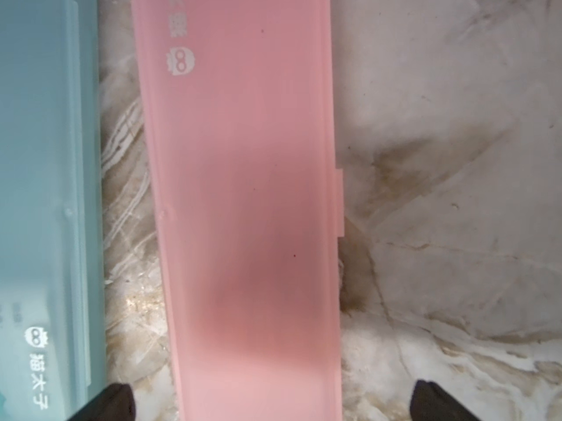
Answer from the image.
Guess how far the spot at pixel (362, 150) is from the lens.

Its depth is about 13.1 cm.

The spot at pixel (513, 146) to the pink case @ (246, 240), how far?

I'd say 11.7 cm.

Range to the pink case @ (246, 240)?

The pink case @ (246, 240) sits about 11.7 cm away.

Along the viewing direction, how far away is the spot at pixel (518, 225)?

That's 12.9 cm.

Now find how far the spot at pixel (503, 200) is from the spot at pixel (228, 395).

That's roughly 14.3 cm.

